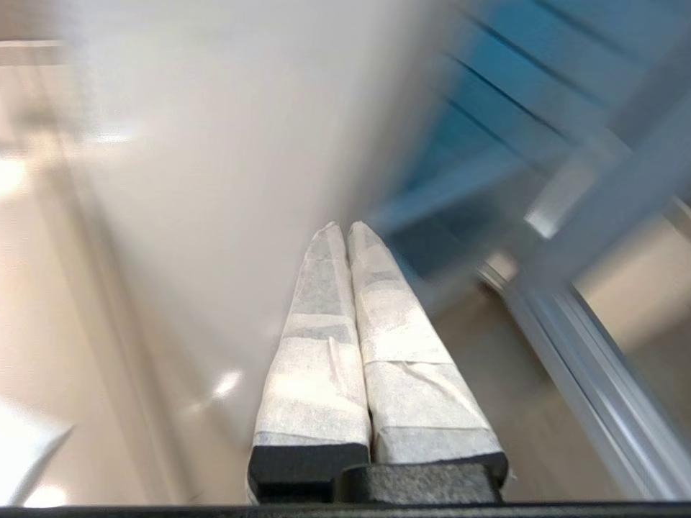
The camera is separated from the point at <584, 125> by 16.0 in.
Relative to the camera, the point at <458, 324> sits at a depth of 21.7 in.
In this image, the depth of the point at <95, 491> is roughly 13.6 in.
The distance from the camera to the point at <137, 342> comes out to 16.7 in.
